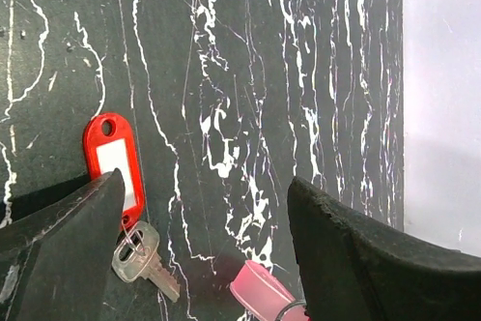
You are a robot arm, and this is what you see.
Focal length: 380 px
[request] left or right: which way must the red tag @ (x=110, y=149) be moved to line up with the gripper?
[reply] Right
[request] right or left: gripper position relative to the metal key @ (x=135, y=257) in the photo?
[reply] Right
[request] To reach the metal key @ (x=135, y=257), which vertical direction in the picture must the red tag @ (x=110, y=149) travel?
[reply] Down
